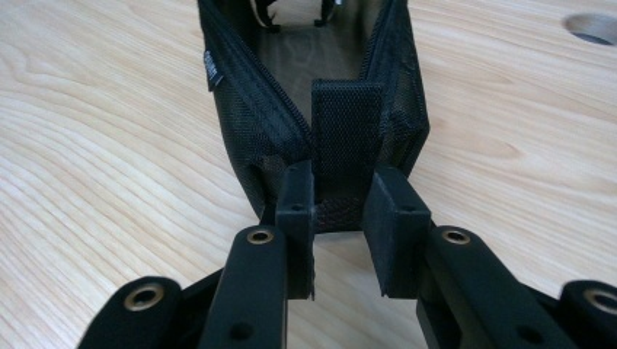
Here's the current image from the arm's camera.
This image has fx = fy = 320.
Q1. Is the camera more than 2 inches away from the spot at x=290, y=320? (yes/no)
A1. Yes.

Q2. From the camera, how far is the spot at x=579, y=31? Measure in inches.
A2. The spot at x=579, y=31 appears at a camera distance of 10.0 inches.

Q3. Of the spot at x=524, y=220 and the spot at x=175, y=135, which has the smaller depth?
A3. Between the spot at x=524, y=220 and the spot at x=175, y=135, the one closer to the camera is the spot at x=524, y=220.

